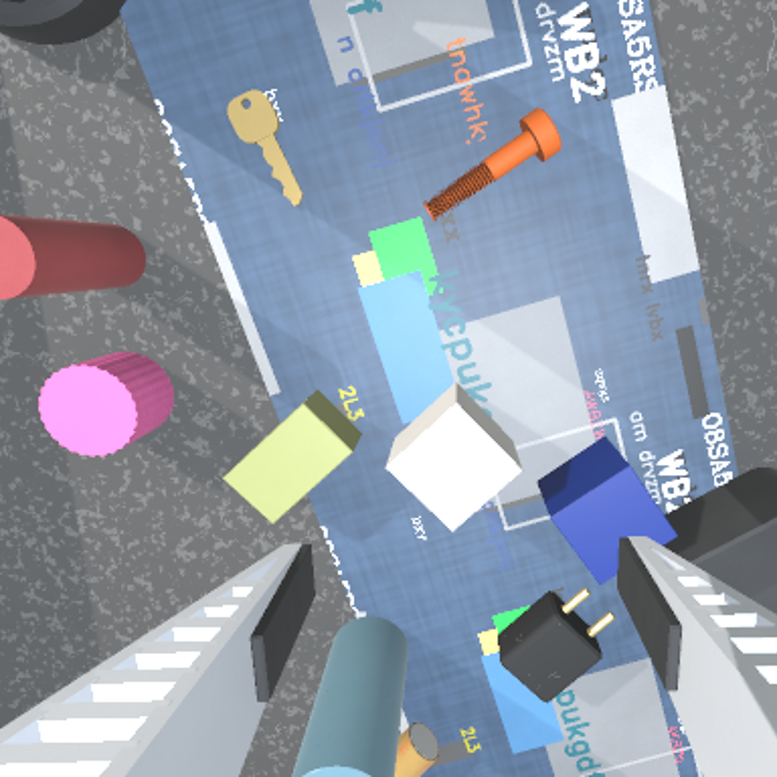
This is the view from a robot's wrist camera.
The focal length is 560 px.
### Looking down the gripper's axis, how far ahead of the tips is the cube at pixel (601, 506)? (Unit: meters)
0.086 meters

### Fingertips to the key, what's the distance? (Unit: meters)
0.194 meters

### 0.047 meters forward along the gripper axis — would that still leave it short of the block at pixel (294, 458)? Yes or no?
Yes

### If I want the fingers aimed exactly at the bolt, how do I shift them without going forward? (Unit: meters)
0.027 meters to the right, 0.124 meters up

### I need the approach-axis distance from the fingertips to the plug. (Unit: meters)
0.103 meters

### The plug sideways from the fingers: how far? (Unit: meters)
0.041 meters to the right

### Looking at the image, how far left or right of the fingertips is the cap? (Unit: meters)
0.145 meters to the left

